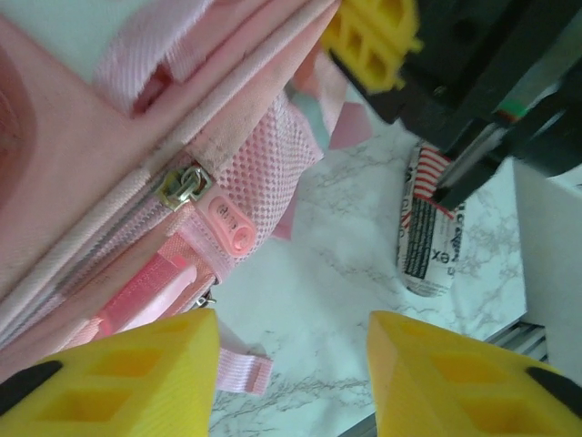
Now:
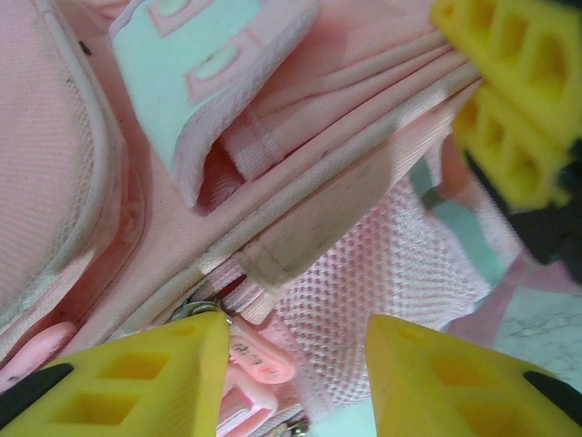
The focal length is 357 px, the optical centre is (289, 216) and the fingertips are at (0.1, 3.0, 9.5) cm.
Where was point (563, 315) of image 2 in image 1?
[346, 169]
